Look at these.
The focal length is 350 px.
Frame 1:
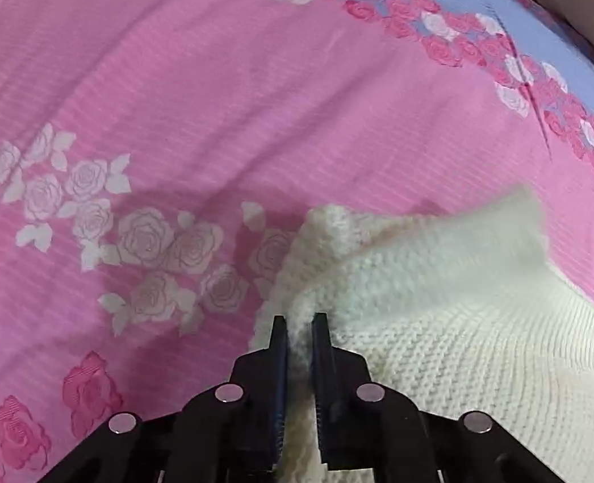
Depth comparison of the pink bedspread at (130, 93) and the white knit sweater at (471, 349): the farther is the pink bedspread.
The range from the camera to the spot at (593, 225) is 20.4 cm.
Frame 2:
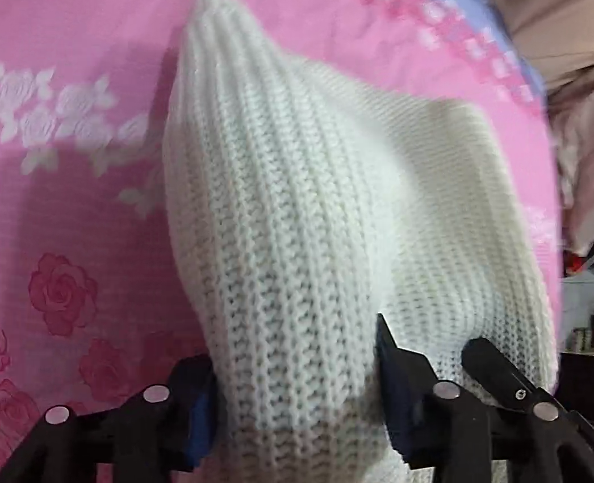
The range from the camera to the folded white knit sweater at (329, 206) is 10.3 cm.
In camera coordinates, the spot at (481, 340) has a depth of 15.0 cm.
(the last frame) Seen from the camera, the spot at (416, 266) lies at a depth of 15.7 cm.
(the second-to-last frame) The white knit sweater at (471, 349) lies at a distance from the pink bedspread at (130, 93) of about 20.9 cm.
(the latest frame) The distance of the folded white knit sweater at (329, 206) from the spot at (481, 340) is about 11.1 cm.
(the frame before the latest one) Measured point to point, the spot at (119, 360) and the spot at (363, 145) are 15.5 cm apart.
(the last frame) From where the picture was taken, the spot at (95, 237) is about 15.4 cm away.
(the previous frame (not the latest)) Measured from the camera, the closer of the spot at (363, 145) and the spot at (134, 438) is the spot at (134, 438).
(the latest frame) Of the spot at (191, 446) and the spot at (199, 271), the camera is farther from the spot at (199, 271).
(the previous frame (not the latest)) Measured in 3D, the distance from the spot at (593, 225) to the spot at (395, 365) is 22.2 cm.
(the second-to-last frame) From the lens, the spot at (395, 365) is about 12.3 cm away.
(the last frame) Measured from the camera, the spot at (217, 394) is 9.0 cm away.
